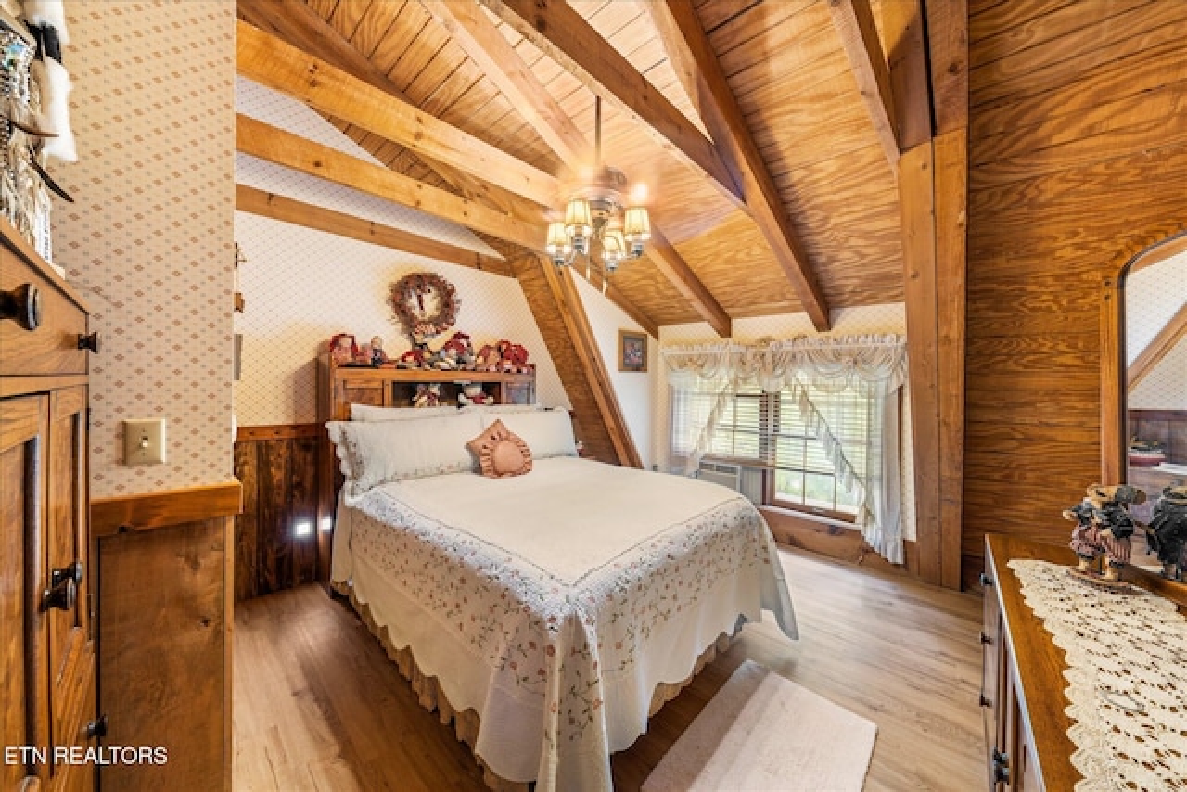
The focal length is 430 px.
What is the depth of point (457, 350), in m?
3.406
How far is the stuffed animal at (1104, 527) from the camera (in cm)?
123.6
